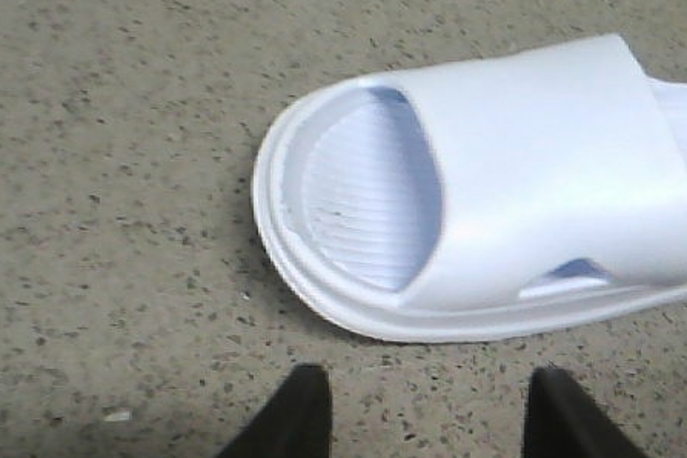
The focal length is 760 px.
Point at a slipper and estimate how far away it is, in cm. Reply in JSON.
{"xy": [541, 189], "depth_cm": 21.6}
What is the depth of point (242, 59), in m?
0.267
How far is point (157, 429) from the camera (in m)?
0.197
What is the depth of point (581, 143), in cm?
22.5
